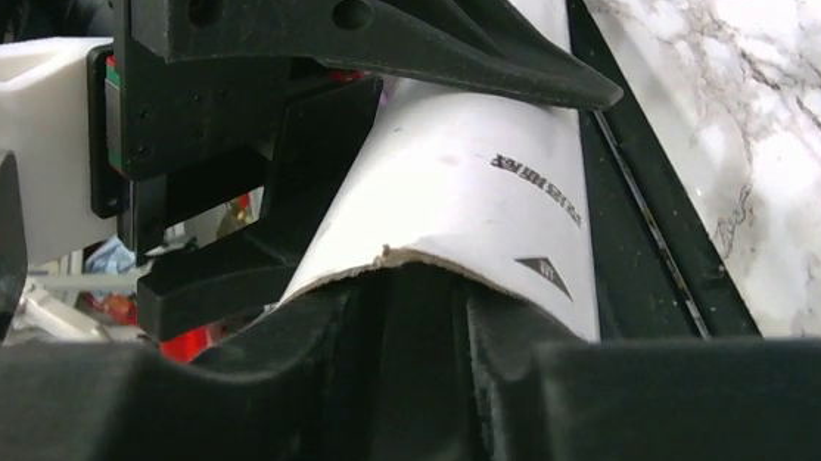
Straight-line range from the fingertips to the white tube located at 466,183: 39 millimetres.
